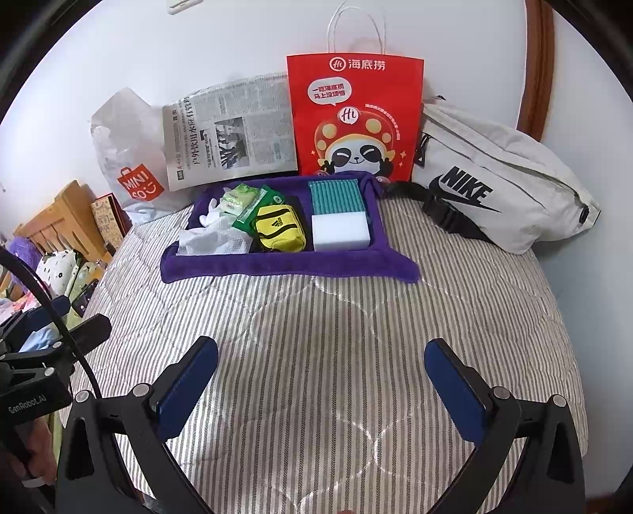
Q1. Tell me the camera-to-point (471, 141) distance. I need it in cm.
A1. 32

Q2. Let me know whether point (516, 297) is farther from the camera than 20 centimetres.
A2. Yes.

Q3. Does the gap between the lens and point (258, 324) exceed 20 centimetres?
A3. Yes.

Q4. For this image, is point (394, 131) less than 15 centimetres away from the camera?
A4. No.

